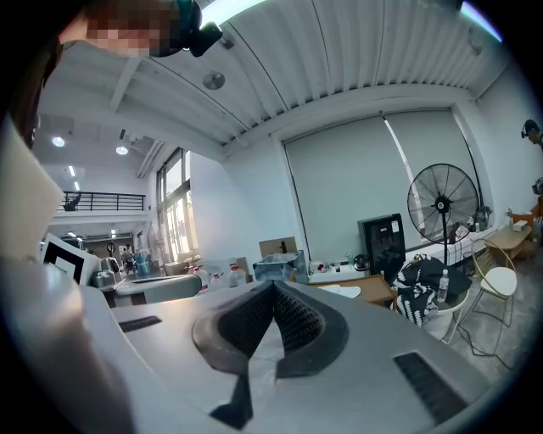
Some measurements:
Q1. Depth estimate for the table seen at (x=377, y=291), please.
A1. The table seen at (x=377, y=291) appears at a camera distance of 2.0 feet.

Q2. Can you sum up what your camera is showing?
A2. A wide-angle view past my gripper's dark textured fingers shows a bright, cluttered indoor workspace with a large fan, tables, a chair and a corrugated ceiling.

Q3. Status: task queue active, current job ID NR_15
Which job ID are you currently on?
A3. NR_15

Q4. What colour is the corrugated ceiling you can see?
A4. The corrugated ceiling is white.

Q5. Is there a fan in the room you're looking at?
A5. Yes, there is.

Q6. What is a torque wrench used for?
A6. A torque wrench is used to tighten a bolt or nut to a specific torque.

